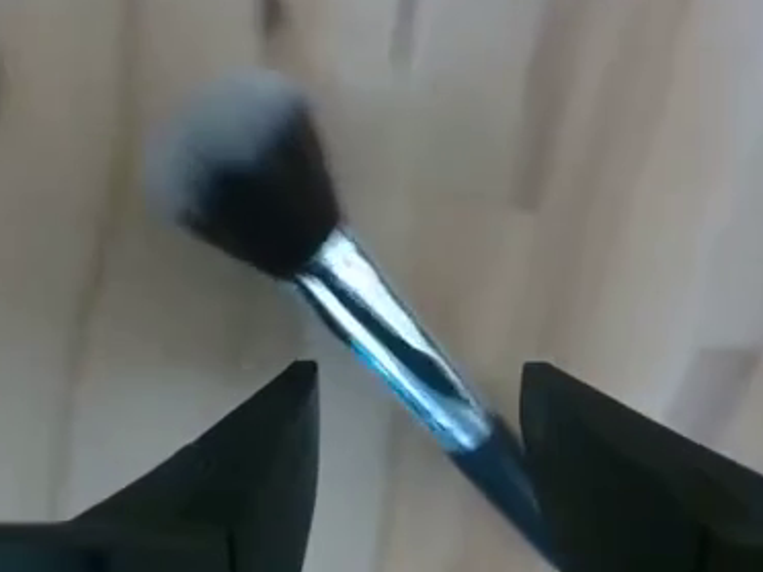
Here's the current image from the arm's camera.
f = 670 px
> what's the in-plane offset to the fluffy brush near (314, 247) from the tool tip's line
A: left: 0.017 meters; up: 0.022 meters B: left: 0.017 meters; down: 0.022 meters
A
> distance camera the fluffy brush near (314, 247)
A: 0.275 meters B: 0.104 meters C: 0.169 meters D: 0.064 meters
B
